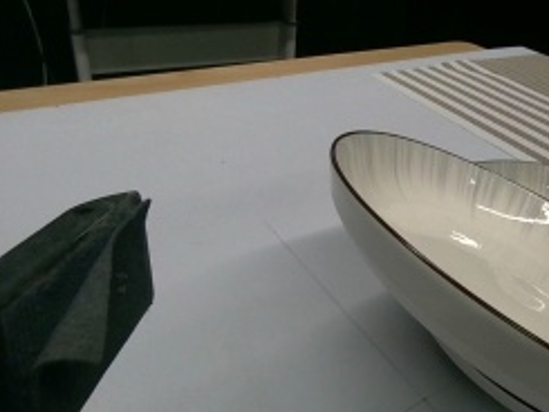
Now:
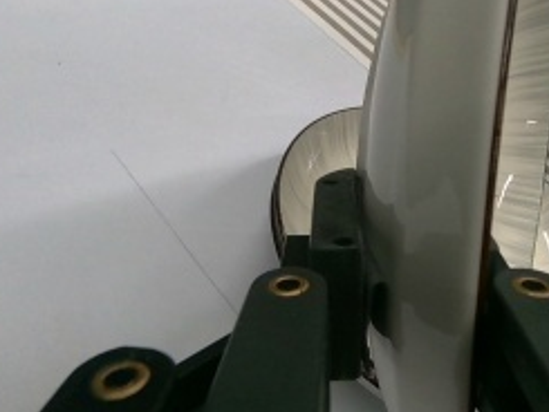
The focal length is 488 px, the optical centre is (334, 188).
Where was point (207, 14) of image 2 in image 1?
[334, 113]
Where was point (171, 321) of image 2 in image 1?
[315, 346]
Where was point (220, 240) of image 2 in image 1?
[354, 283]
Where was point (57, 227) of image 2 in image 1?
[223, 275]
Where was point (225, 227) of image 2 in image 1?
[358, 272]
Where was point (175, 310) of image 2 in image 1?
[318, 337]
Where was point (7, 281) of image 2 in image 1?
[188, 313]
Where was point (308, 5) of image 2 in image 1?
[421, 95]
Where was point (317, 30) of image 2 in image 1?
[431, 113]
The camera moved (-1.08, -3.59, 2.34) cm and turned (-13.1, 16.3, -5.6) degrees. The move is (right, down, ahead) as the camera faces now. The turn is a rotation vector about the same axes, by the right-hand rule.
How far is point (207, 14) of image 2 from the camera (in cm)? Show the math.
Same point in image 1: (334, 113)
Lens distortion: small
Without the rotation = (334, 113) rotated by (13.1, -16.3, 5.6) degrees = (200, -21)
Shift in y = -21 − 14 = -35 px
Pixels from centre = -21 − 188 = -209 px
Depth = (focal length × move down − pixels from centre × move ahead) / shift = (488 × (-3.59) − (-209) × 2.34) / (-35) = (-1751.92 − (-489.06)) / (-35) = -1262.86 / (-35) = 36.1 cm
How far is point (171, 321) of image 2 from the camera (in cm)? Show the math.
Same point in image 1: (315, 346)
Lens distortion: small
Without the rotation = (315, 346) rotated by (13.1, -16.3, 5.6) degrees = (164, 225)
Shift in y = 225 − 321 = -96 px
Pixels from centre = 225 − 188 = 37 px
Depth = (focal length × move down − pixels from centre × move ahead) / shift = (488 × (-3.59) − 37 × 2.34) / (-96) = (-1751.92 − 86.58) / (-96) = -1838.5 / (-96) = 19.2 cm
